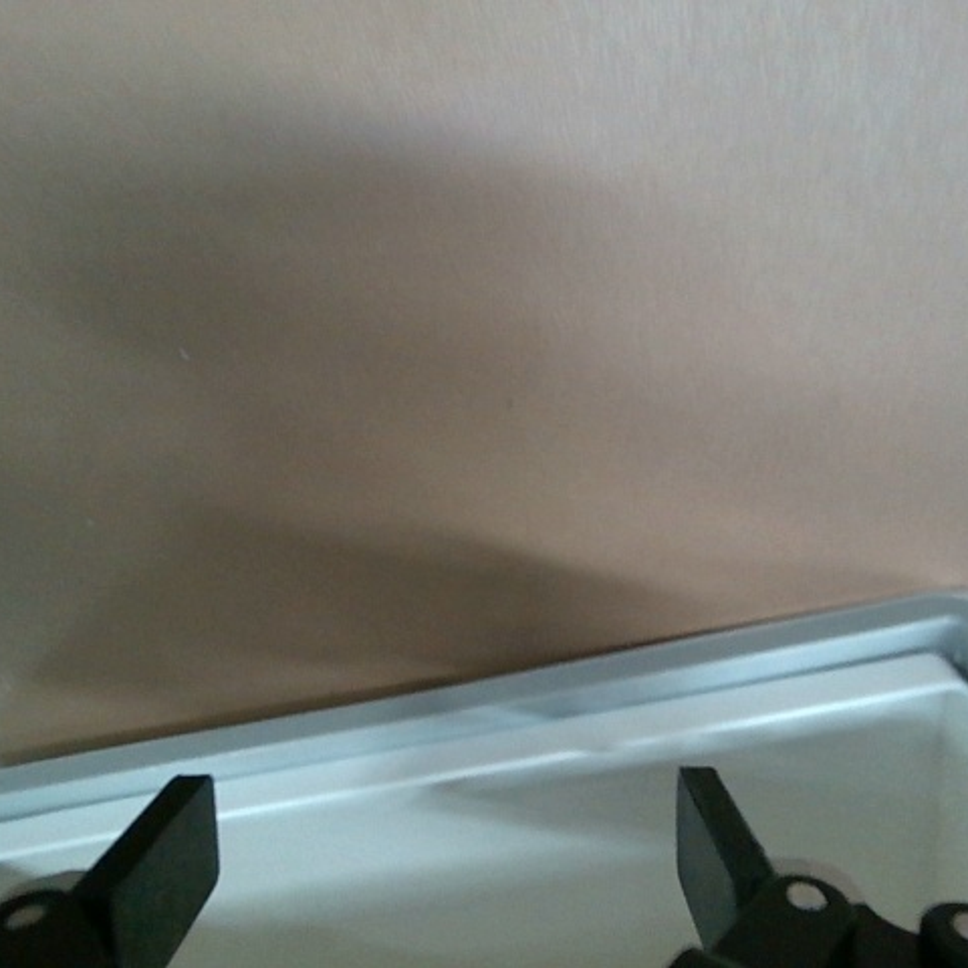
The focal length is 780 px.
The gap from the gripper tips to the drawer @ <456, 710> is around 26 mm.
